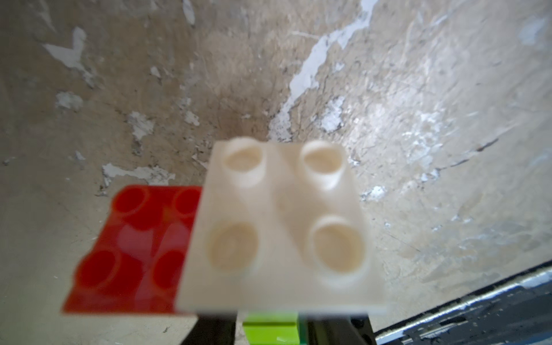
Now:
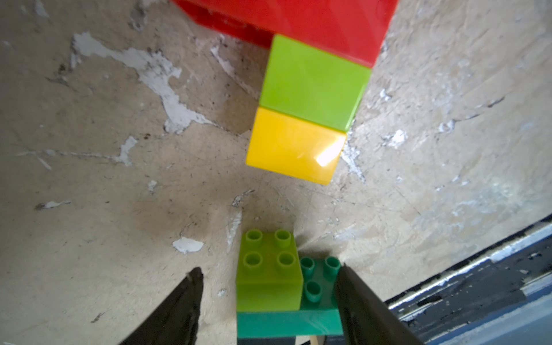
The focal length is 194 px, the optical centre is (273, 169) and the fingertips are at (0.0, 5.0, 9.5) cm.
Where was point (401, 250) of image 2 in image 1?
[407, 281]
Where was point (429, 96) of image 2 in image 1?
[403, 153]
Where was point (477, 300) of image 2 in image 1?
[513, 322]
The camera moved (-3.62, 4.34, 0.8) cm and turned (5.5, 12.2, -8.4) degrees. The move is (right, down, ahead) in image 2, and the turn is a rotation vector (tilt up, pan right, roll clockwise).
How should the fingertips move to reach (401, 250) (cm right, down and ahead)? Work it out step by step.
In image 1: (407, 281)
Lens distortion: small
With the camera's turn undone = (407, 281) rotated by (-5.5, -12.2, 8.4) degrees = (342, 309)
Disparity in x = 342 - 401 = -59 px
Pixels from centre = 342 - 273 = 69 px
Depth = (focal length * move right - pixels from centre * move ahead) / disparity = (194 * (-3.62) - 69 * 0.8) / (-59) = (-702.28 - 55.2) / (-59) = -757.48 / (-59) = 12.8 cm
Right of the camera ~ 8.5 cm
Down from the camera ~ 5.0 cm
Offset = (right, down, depth) - fingertips = (8.5, 5.0, 12.8) - (0.0, 5.0, 9.5) = (8.5, 0.0, 3.3) cm
Is that point where the fingertips would close? no
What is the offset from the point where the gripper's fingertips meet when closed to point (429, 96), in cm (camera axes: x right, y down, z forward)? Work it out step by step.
In image 1: (403, 153)
Lens distortion: small
With the camera's turn undone = (403, 153) rotated by (-5.5, -12.2, 8.4) degrees = (350, 187)
Disparity in y = 187 - 96 = 91 px
Pixels from centre = 187 - 169 = 18 px
Depth = (focal length * move down - pixels from centre * move ahead) / disparity = (194 * 4.34 - 18 * 0.8) / 91 = (841.96 - 14.4) / 91 = 827.56 / 91 = 9.1 cm
Right of the camera ~ 7.4 cm
Down from the camera ~ -3.2 cm
Offset = (right, down, depth) - fingertips = (7.4, -3.2, 9.1) - (0.0, 5.0, 9.5) = (7.4, -8.2, -0.4) cm
Is that point where the fingertips would close? no
